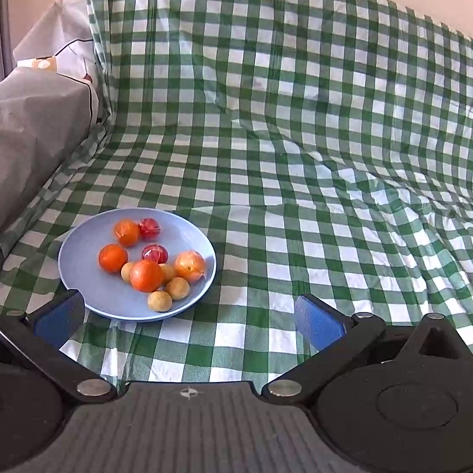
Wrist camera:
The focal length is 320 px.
Prompt: Tell me which is smaller in real life, the blue plate at column 89, row 274 or the fruits.
A: the blue plate B: the fruits
Response: B: the fruits

Prompt: Would carrying the blue plate at column 89, row 274 to the green checked cloth at column 280, row 188 move it farther from the camera or closer to the camera?
A: farther B: closer
Response: A: farther

Prompt: The blue plate at column 89, row 274 doesn't move. Which way, right or left, does the green checked cloth at column 280, row 188 need to travel in the image to reach it?
A: right B: left
Response: B: left

Prompt: Seen from the wrist camera, is moving the fruits toward the green checked cloth at column 280, row 188 a move to the right or to the left?
A: right B: left
Response: A: right

Prompt: To reach the fruits, which is stationary, would the green checked cloth at column 280, row 188 move closer to the camera or farther from the camera?
A: closer B: farther
Response: A: closer

Prompt: In this photo, which way must the blue plate at column 89, row 274 travel vertically to reach the green checked cloth at column 280, row 188: up or down?
A: down B: up
Response: B: up

